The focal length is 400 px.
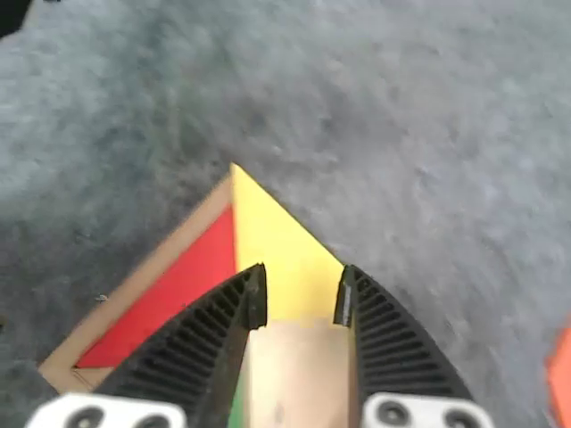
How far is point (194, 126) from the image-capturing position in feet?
0.636

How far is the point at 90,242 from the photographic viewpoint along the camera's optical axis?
18.5 cm

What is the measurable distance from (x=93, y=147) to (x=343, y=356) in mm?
153

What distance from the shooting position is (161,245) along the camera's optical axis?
0.613 feet

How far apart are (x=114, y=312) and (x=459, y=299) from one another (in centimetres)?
16.3

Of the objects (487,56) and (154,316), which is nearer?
(154,316)

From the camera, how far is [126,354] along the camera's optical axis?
7.02 inches

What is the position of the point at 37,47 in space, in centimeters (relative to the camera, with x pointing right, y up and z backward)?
(-11.3, 7.5, -18.9)

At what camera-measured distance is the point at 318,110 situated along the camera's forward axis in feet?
0.659

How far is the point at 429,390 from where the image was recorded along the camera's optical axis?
0.267ft

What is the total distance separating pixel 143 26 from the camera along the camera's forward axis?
0.638 feet

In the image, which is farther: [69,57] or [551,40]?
[551,40]

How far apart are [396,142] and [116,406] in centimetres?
17.2

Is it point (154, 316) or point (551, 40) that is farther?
point (551, 40)

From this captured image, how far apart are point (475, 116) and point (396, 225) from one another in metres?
0.071

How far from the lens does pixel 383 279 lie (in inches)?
7.83

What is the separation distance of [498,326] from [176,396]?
0.180 m

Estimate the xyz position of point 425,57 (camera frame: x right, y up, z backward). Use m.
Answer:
(0.074, 0.078, -0.209)

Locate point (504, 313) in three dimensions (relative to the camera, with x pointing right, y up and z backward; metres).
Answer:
(0.112, -0.052, -0.205)

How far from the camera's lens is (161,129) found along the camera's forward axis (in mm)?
192
